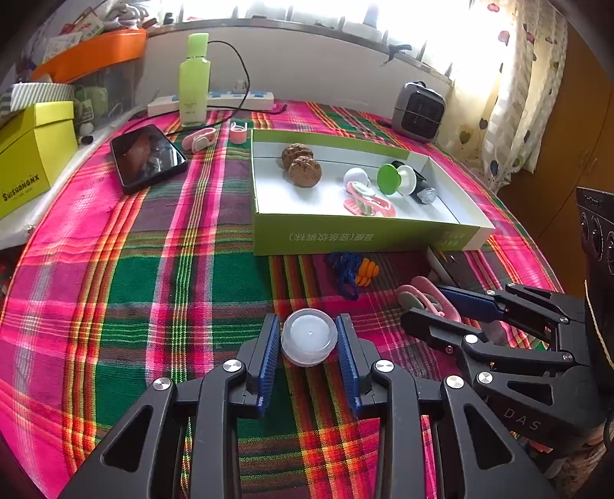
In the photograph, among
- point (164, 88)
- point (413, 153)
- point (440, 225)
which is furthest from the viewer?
point (164, 88)

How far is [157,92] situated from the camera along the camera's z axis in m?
0.37

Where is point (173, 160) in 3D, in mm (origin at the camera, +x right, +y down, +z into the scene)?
(-139, -105, 203)

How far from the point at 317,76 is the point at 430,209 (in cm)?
51.8

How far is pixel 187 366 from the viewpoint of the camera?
4.06 inches

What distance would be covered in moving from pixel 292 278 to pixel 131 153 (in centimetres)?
24.5

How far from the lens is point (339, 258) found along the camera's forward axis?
154mm

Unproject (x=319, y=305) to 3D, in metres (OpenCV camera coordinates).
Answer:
(0.007, 0.027, 0.143)

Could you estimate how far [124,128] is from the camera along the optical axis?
28.4 centimetres

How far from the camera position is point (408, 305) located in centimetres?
14.6

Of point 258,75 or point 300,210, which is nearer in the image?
point 300,210

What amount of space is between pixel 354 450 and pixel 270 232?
13.2cm

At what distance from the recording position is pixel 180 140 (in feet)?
0.83

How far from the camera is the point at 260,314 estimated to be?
13.2 cm

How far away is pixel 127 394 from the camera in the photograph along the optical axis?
0.08 metres

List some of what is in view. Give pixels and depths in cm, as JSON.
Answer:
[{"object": "plaid cloth", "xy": [115, 288], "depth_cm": 11.8}, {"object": "little white round cap", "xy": [309, 337], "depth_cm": 11.0}]

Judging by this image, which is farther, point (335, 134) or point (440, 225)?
point (335, 134)

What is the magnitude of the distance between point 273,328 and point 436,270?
0.12 metres
